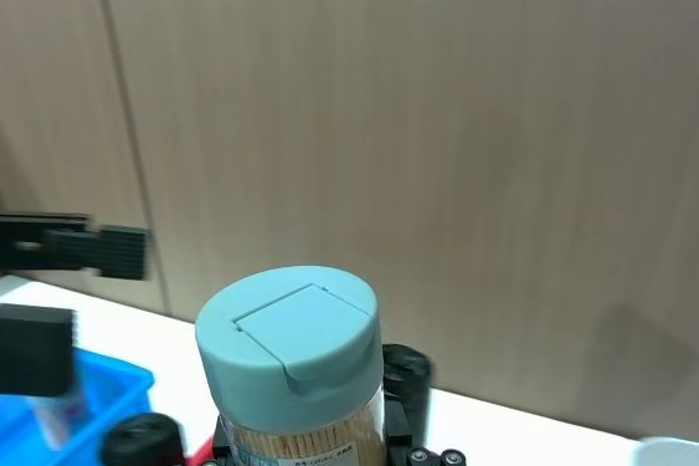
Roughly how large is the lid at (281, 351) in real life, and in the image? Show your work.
Real size ~ 4.1 cm
Opposite edges: (202, 360), (380, 340)
Size in the image = sqrt((380 - 202)**2 + (360 - 340)**2) = 179 px
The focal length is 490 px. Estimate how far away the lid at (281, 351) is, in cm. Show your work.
Depth = focal length * real size / size in the image = 490 * 4.1 / 179 = 11.2 cm
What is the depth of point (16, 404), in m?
0.520
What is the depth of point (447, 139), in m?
0.428
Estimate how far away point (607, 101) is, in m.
0.359
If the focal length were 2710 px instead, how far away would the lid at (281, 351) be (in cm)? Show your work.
Depth = focal length * real size / size in the image = 2710 * 4.1 / 179 = 62.1 cm
